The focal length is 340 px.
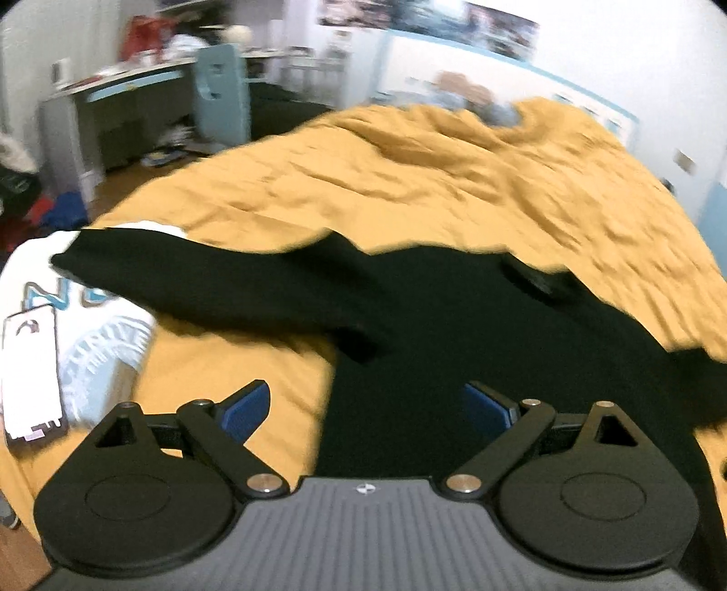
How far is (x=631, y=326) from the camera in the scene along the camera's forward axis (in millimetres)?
435

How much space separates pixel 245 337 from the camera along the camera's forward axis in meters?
0.316

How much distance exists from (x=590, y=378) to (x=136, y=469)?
0.436 meters

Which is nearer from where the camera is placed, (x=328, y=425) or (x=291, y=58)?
(x=328, y=425)

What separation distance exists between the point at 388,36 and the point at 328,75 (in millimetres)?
427

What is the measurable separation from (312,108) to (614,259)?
1.058 m

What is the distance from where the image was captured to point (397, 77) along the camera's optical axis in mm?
1600

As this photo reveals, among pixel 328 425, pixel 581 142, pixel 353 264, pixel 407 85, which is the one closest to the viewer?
pixel 328 425

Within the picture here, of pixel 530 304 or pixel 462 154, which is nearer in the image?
pixel 530 304

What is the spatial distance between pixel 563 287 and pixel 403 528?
526 millimetres

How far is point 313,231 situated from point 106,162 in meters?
2.279

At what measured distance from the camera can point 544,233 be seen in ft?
2.111

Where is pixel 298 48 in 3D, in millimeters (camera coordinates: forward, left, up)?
(1393, 353, 1349)

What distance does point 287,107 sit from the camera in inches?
41.10

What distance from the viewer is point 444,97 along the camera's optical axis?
121.8cm

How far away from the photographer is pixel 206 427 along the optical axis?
0.258 ft

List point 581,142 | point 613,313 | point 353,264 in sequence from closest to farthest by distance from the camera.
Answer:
point 353,264, point 613,313, point 581,142

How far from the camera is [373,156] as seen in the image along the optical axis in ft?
2.526

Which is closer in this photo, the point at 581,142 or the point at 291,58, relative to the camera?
the point at 581,142

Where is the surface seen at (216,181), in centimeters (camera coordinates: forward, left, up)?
(50.9, 25.0, 20.8)

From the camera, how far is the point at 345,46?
1.575 metres

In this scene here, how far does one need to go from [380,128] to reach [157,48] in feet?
5.876

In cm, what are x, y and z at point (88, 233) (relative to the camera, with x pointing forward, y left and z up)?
(34.1, 37.5, 9.7)
